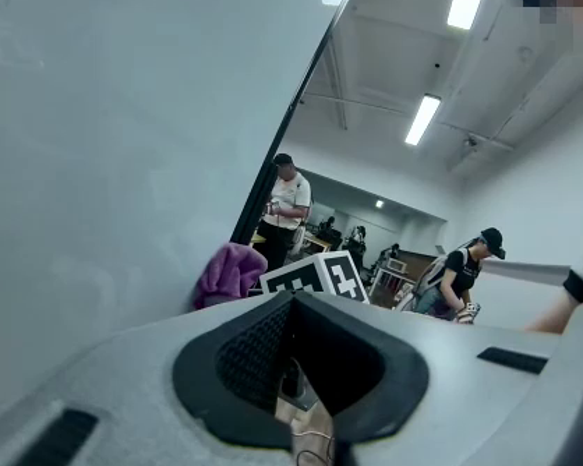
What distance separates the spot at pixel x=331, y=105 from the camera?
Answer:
Roughly 3.61 m
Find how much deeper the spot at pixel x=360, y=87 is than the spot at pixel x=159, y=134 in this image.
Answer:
Roughly 2.63 m
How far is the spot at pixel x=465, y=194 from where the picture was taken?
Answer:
Roughly 3.30 m
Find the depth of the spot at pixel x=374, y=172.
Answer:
Roughly 4.04 m
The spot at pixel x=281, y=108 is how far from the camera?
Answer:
Roughly 0.27 m
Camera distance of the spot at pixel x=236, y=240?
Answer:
Roughly 0.32 m
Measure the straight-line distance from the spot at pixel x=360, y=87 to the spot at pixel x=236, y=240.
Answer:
Roughly 3.58 m
